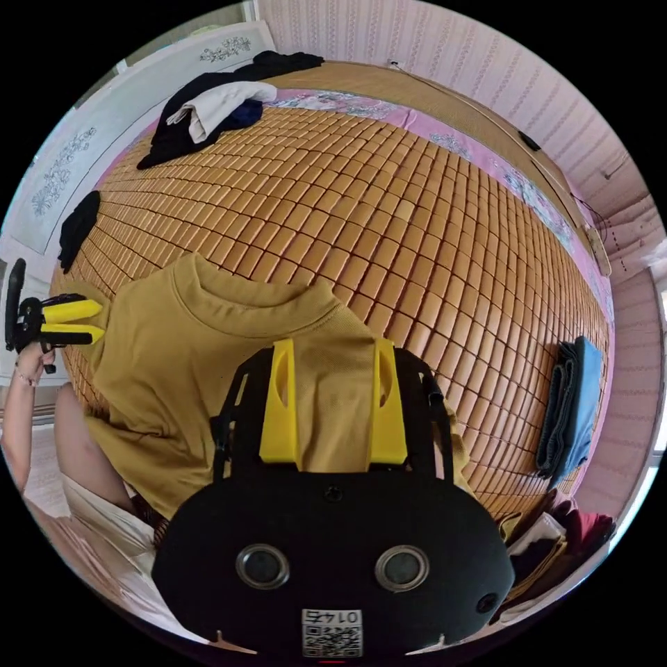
nearer of the surface at (470, 471) and the surface at (289, 173): The surface at (470, 471).
the surface at (430, 352) distance from the surface at (289, 173): 0.306 m.
the surface at (438, 337) camera range: 0.197 m.
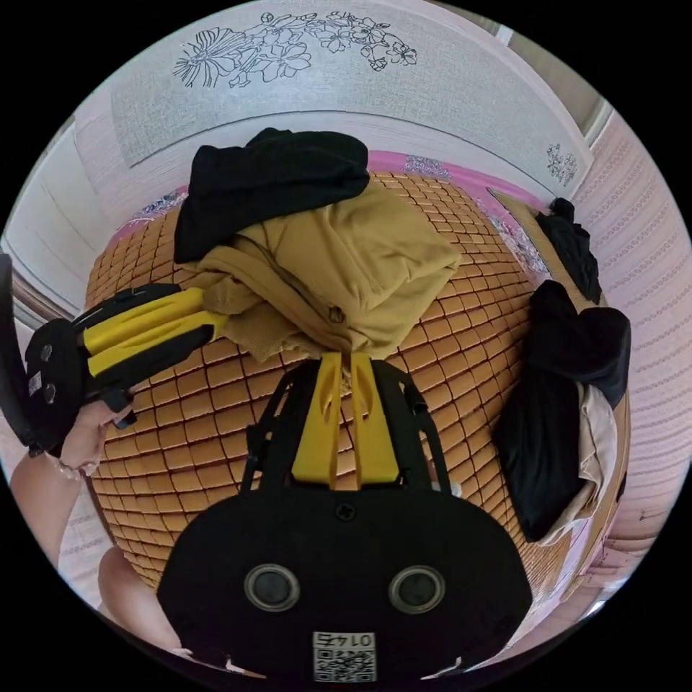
nearer of the surface at (427, 205) and the surface at (447, 450): The surface at (447, 450).
the surface at (376, 263) distance from the surface at (497, 333): 0.207 m.
the surface at (376, 263) camera range: 0.170 m.
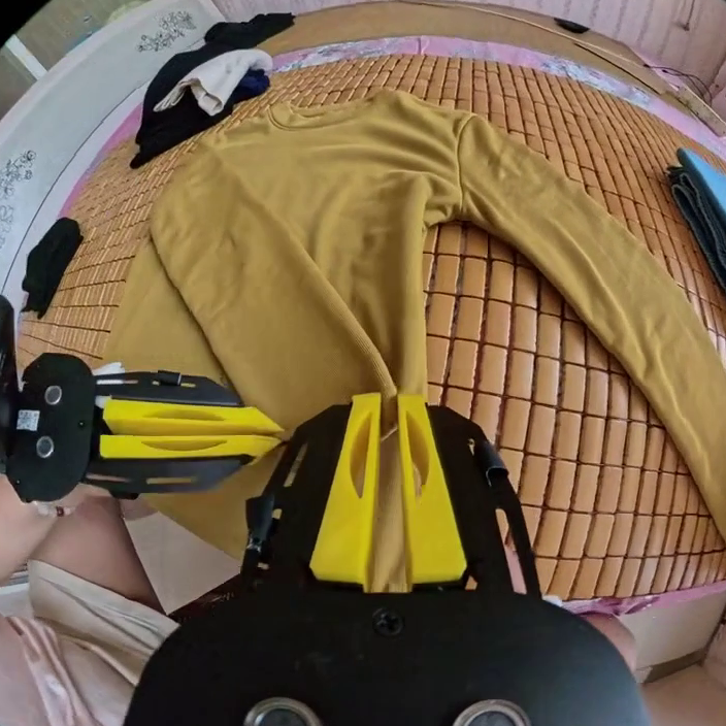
the surface at (558, 356) distance from the surface at (403, 278): 0.144 m.
the surface at (558, 356) camera range: 0.207 m.
